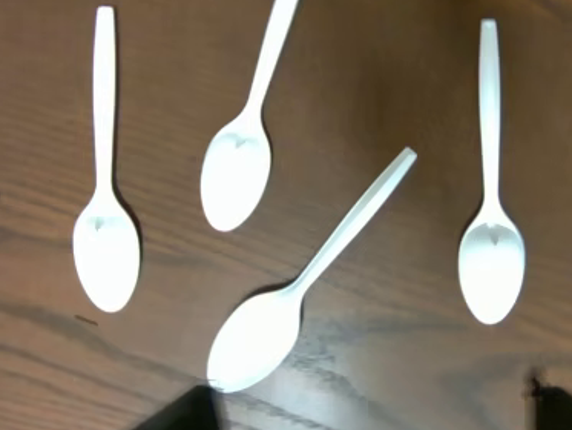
Between the surface at (523,125) and the surface at (49,99), the one that lies farther from the camera is the surface at (49,99).
The z-distance from the camera to the surface at (494,208) is twenty-seven centimetres.
Relative to the camera, the surface at (560,43) sits at a depth of twenty-six centimetres.
The photo places the surface at (183,192) at a depth of thirty centimetres.
The distance from the camera to the surface at (333,212) is twenty-eight centimetres.
The surface at (55,295) has a depth from the camera of thirty-one centimetres.
